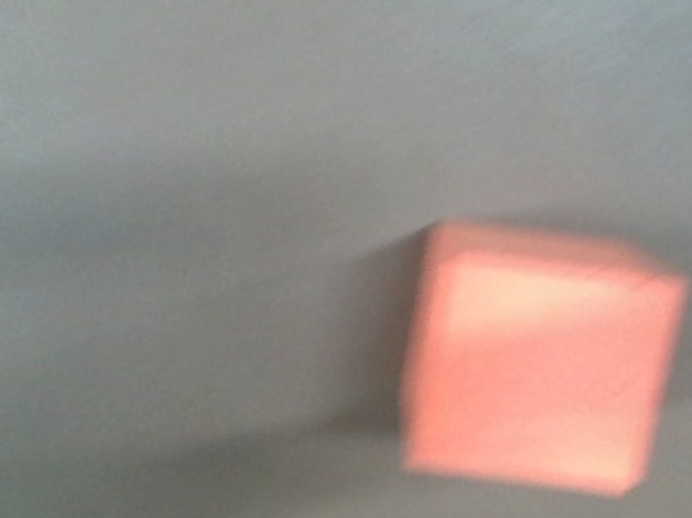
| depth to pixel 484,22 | 26 centimetres |
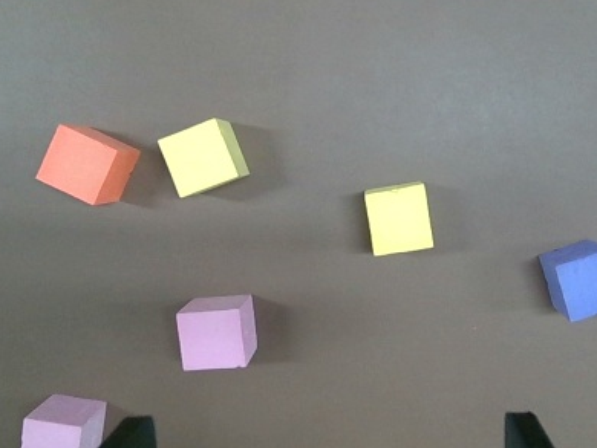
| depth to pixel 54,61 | 65 centimetres |
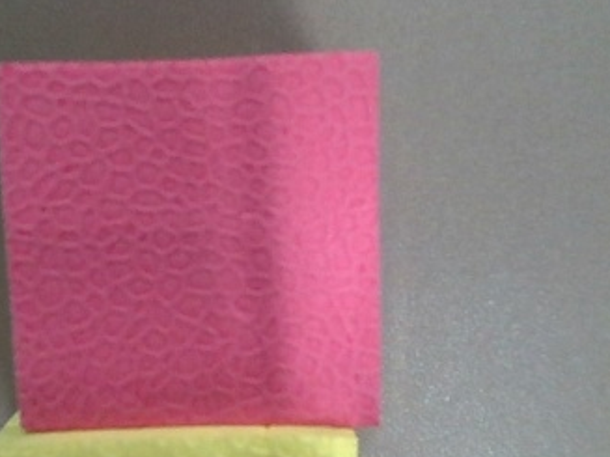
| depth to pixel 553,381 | 18 centimetres |
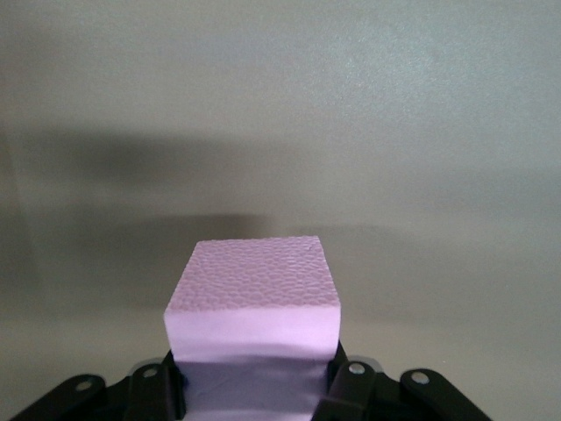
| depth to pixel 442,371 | 28 centimetres |
